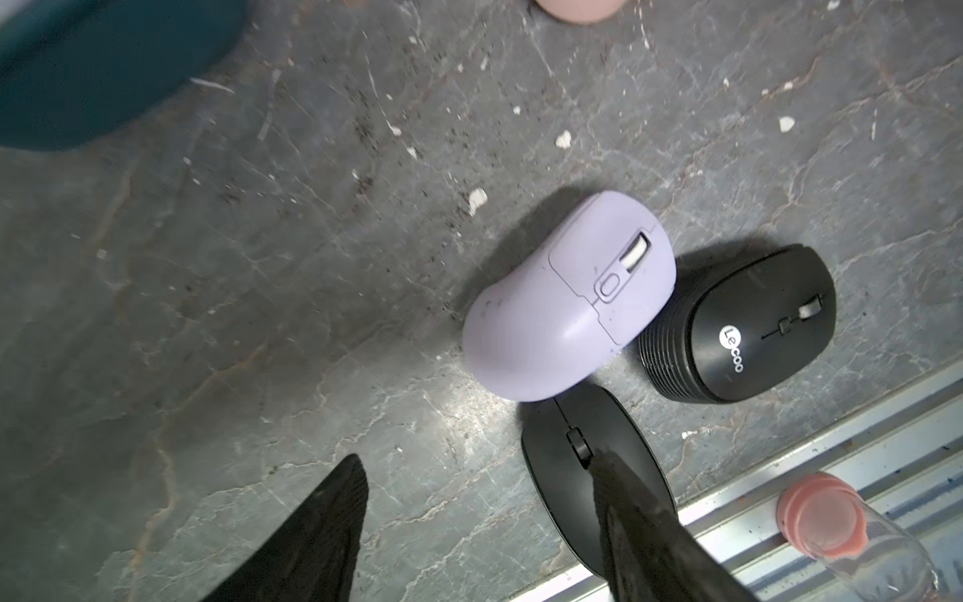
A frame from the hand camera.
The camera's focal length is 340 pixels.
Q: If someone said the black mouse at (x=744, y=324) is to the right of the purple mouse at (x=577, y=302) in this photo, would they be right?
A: Yes
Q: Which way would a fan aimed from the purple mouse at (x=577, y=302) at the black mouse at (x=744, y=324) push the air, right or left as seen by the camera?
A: Right
